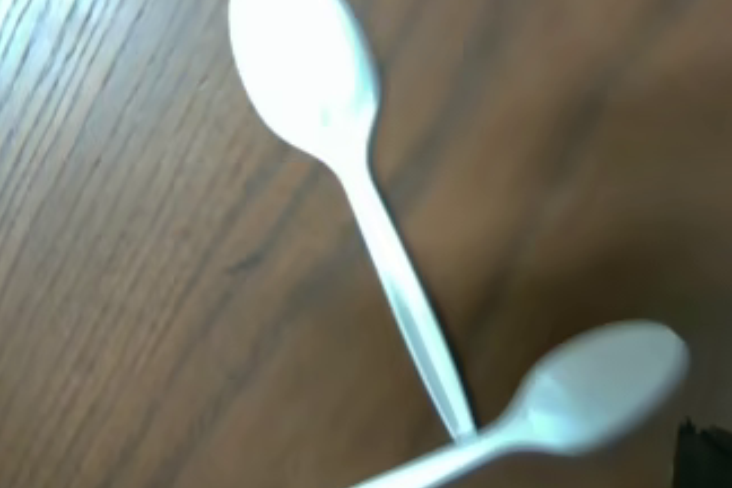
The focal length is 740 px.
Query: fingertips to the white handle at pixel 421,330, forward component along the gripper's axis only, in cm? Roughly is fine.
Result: 13
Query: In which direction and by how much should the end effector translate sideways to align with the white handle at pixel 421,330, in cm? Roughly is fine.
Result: 3 right
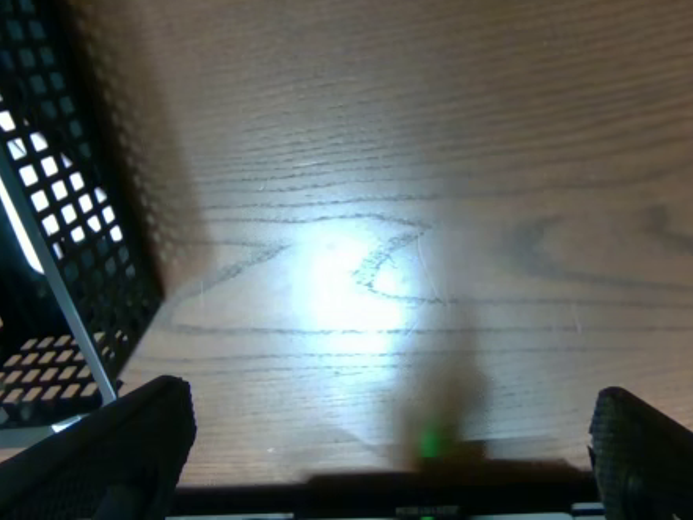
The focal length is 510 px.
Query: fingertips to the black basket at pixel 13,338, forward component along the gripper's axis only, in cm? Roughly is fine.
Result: 20
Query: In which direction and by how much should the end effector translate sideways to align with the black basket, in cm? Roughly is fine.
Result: 25 left
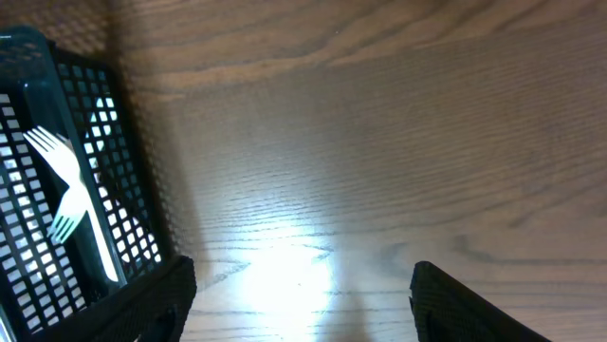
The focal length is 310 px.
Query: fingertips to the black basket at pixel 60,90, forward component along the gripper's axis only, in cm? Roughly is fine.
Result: 15
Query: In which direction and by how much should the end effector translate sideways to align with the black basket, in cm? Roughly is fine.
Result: 17 left
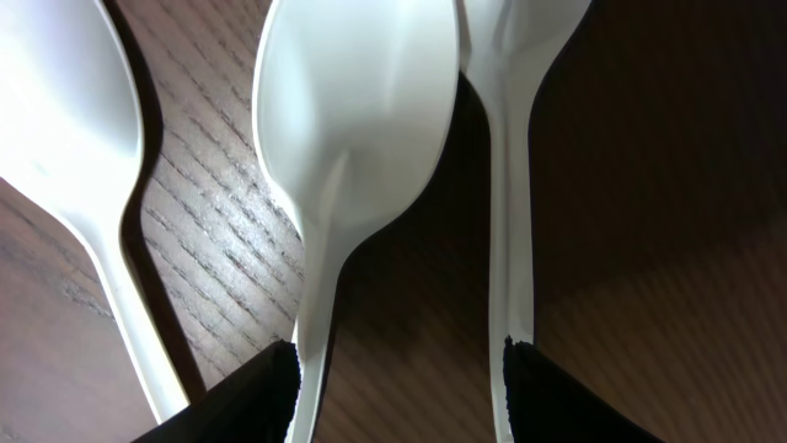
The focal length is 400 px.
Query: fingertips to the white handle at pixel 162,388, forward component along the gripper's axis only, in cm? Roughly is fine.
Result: 1
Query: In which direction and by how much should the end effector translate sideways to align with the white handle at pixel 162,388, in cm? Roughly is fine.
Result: 7 left
